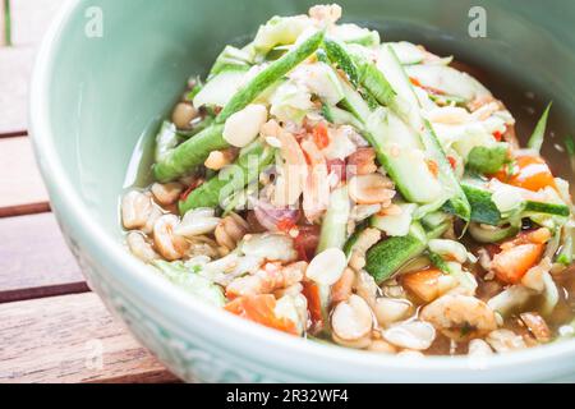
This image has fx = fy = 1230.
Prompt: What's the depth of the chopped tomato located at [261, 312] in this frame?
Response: 0.340 m

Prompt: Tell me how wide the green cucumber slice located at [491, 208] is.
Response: 0.010 m

